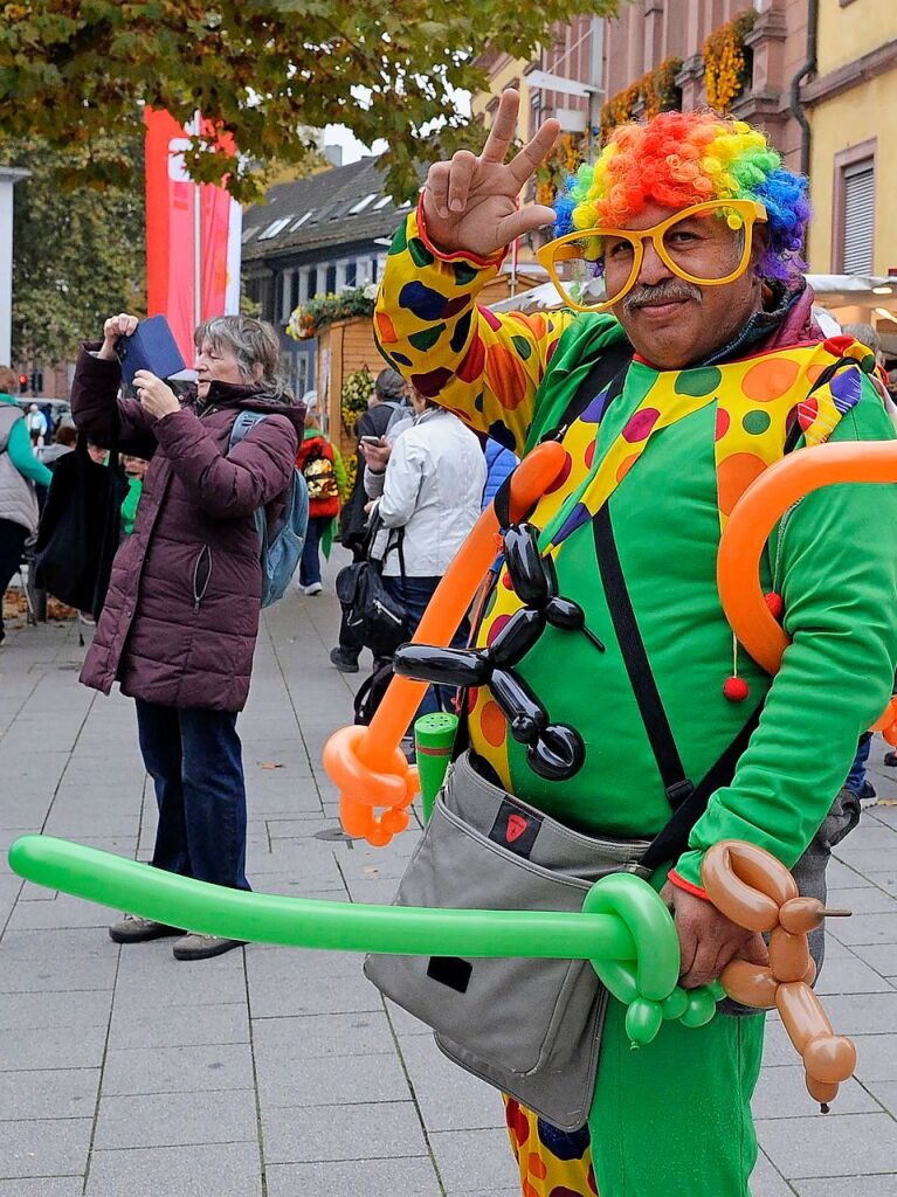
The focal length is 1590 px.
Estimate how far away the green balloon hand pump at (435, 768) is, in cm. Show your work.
Edge pixels: (444, 712), (423, 823)
Actual span ≈ 16.5 cm
Span in pixels = √((444 − 423)² + (823 − 712)²) = 113 px
Depth = focal length × actual span / span in pixels = 1590 × 16.5 / 113 = 232.2 cm
